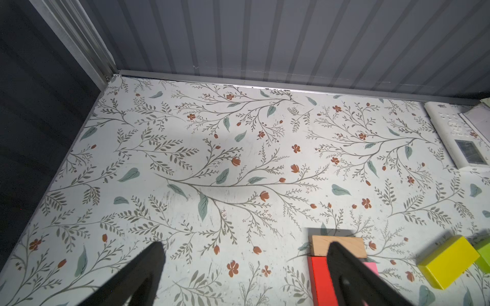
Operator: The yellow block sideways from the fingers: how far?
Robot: 27.6 centimetres to the right
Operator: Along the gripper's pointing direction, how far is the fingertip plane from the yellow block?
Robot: 8.2 centimetres
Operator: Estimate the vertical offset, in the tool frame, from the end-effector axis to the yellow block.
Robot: 15.3 centimetres down
